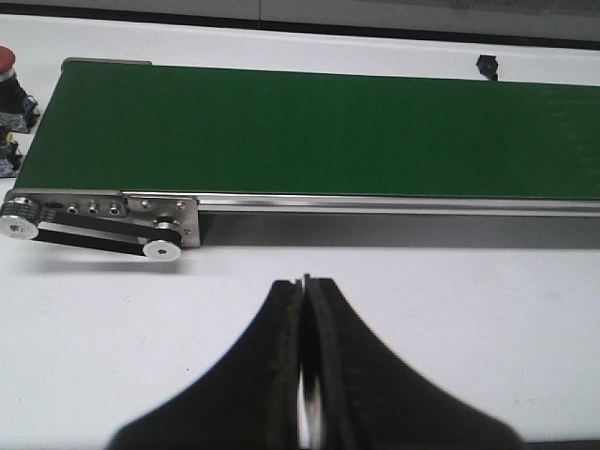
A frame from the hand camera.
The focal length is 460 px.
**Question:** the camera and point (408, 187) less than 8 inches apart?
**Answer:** no

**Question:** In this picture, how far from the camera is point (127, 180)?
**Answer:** From where the picture was taken, point (127, 180) is about 13.4 inches away.

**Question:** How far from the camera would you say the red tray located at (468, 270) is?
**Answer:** No red tray in view, so I can't say.

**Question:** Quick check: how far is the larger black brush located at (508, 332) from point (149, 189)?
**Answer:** I don't see any larger black brush in this image.

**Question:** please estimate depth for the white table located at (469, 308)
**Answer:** In camera coordinates, the white table located at (469, 308) has a depth of 15.1 inches.

